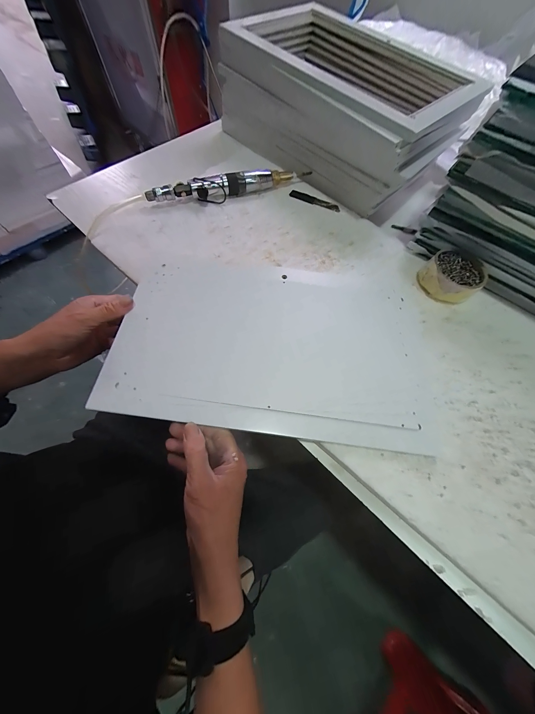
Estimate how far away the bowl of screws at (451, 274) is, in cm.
38.0
